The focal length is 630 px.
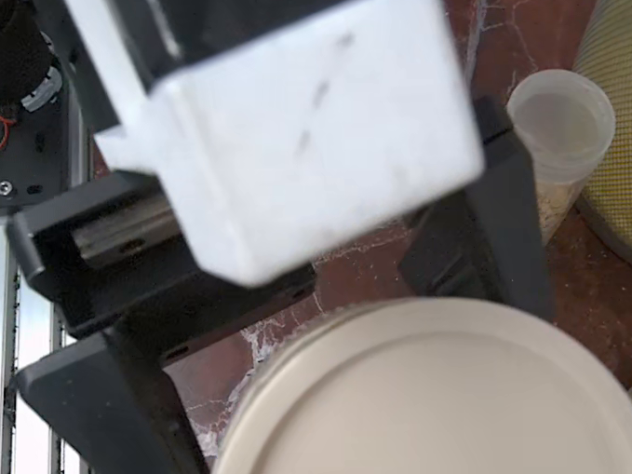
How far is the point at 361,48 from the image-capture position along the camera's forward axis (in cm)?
6.7

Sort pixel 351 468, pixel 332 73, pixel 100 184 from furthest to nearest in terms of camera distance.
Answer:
pixel 100 184 → pixel 351 468 → pixel 332 73

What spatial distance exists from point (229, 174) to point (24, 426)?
385 millimetres

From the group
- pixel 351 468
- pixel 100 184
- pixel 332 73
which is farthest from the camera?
pixel 100 184

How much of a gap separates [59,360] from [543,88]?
0.289 meters

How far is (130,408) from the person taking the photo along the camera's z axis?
0.125 metres

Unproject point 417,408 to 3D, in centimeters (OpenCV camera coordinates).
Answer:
(1.7, 2.7, 10.1)

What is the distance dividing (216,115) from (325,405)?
0.171 feet

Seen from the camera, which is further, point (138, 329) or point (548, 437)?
point (138, 329)

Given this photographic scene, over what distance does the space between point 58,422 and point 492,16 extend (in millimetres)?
470

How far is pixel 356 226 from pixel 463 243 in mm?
89

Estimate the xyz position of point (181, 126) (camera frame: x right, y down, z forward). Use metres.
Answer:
(-0.013, -0.009, 0.064)

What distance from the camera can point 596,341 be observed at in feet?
1.303

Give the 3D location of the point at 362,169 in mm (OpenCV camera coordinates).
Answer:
(5, -6, 67)

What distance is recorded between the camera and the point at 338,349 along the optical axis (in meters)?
0.099

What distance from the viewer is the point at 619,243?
412mm

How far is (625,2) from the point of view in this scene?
341 mm

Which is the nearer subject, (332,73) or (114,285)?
(332,73)

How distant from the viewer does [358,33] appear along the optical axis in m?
0.066

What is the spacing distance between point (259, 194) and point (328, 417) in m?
0.047

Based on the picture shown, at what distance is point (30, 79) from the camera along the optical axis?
45.9cm

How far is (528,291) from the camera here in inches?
5.64

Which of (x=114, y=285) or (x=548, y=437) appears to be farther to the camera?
(x=114, y=285)
